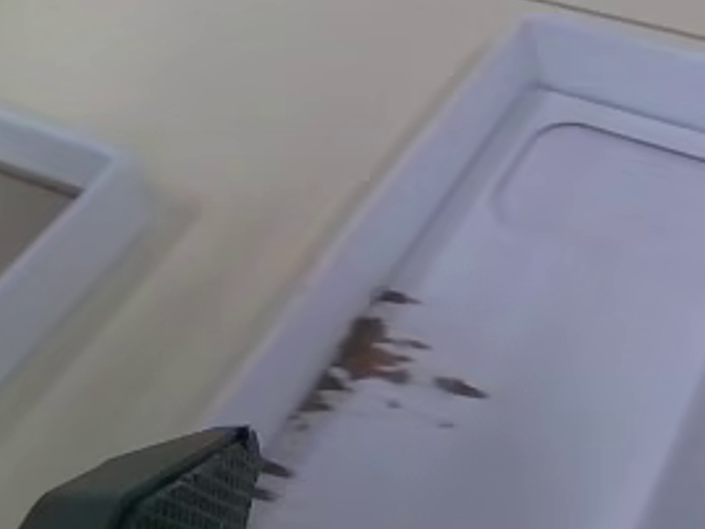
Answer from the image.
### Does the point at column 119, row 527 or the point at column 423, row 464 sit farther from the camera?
The point at column 423, row 464

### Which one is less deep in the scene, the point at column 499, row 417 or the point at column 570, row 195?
The point at column 499, row 417

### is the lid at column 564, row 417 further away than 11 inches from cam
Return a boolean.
False

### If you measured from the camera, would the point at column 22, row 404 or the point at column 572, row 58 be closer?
The point at column 22, row 404

